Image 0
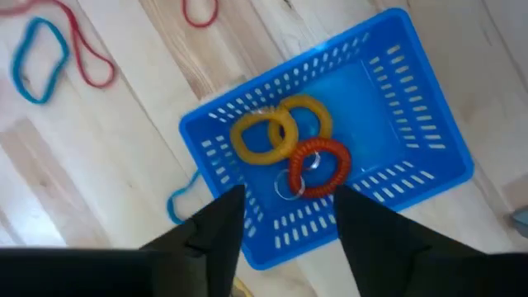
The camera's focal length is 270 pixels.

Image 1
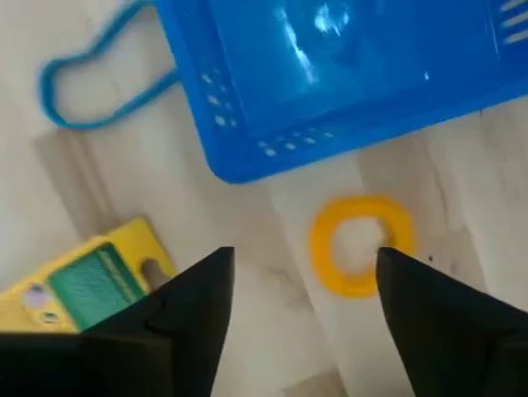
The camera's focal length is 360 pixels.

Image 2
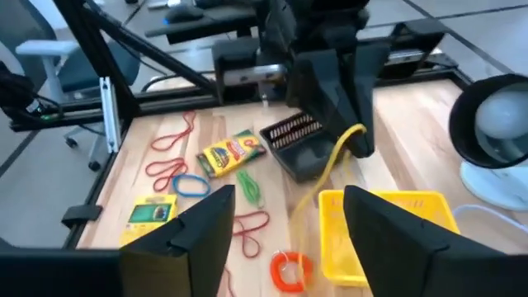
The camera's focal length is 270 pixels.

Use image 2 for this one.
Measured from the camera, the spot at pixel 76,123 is 625 mm away.
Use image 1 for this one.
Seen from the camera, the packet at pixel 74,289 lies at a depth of 156 mm.
